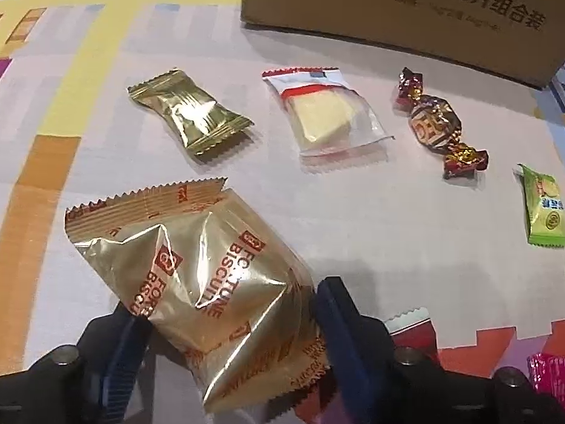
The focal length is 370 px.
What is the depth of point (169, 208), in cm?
10.2
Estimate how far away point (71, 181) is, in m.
0.147
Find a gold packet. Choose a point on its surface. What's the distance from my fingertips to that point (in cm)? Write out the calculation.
Where the fingertips would meet: at (234, 287), depth ~ 13.1 cm
Gold packet: at (187, 255), depth ~ 9.2 cm
Ahead = object depth - fingertip depth = 9.2 - 13.1 = -3.9 cm
Right of the fingertips ~ -1.2 cm
Down from the fingertips ~ -1.9 cm
Distance = sqrt(ahead**2 + right**2 + down**2) = sqrt((-3.9)**2 + (-1.2)**2 + (-1.9)**2) = 4.5 cm
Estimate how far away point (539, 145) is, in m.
0.174
